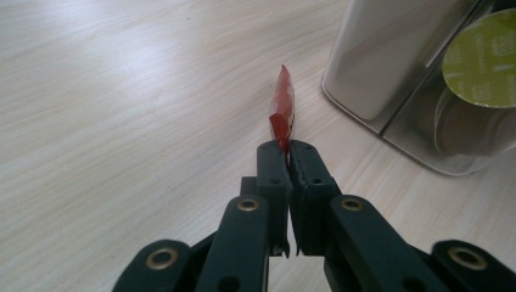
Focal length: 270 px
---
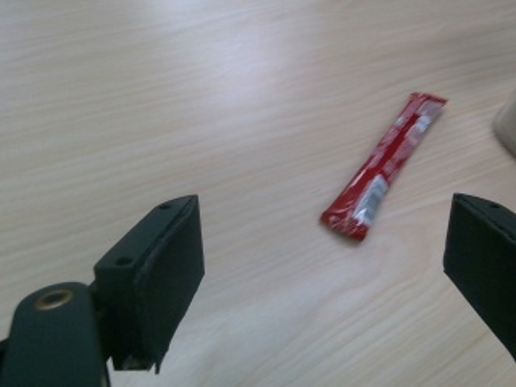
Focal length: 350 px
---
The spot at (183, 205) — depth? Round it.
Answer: 9 cm
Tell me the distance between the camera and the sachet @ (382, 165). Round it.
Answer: 21 cm
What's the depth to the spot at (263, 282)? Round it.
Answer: 18 cm
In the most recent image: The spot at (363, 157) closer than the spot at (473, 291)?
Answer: No
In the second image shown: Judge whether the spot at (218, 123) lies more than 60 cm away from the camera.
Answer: No
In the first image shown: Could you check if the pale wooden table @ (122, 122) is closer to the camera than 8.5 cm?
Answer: No
